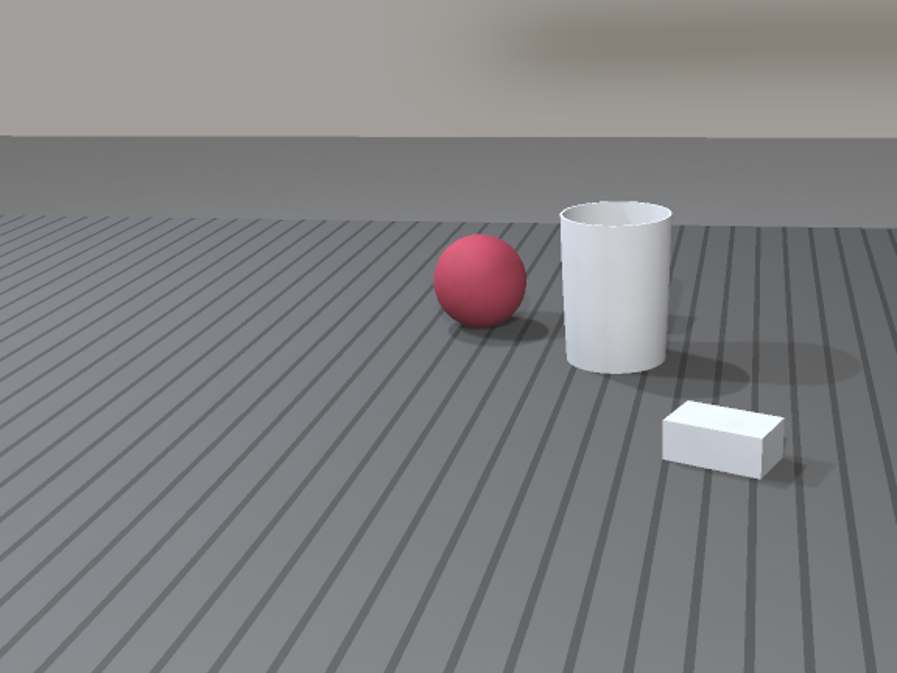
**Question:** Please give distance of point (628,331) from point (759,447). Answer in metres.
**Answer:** 0.153 meters

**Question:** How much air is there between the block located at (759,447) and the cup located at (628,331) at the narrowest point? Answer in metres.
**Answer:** 0.098 meters

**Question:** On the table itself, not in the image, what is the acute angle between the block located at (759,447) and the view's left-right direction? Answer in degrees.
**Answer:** 34 degrees

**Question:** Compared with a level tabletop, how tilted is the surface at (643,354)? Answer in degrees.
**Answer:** 88 degrees

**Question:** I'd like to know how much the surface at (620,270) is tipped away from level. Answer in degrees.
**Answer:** 89 degrees

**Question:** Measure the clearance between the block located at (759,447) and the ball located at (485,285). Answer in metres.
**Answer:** 0.191 meters

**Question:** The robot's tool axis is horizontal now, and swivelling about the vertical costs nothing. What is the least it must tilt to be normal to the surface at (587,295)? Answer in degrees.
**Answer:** 2 degrees

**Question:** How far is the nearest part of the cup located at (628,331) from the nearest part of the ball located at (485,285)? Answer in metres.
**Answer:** 0.045 meters

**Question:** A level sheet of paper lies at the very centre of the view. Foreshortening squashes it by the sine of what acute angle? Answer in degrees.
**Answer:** 18 degrees

